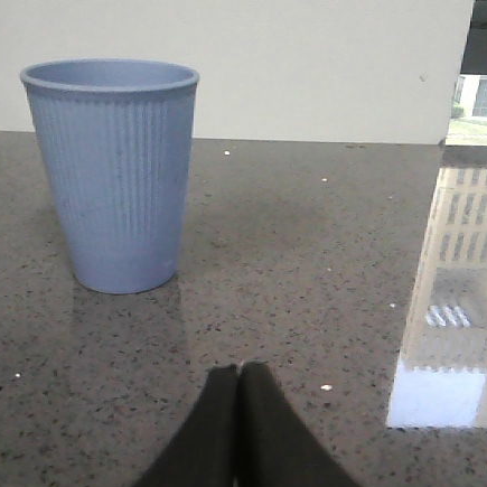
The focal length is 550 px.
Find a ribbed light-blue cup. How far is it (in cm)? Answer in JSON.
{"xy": [114, 172], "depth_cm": 24.8}
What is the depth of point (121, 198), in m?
0.256
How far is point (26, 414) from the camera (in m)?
0.209
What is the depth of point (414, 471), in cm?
19.3
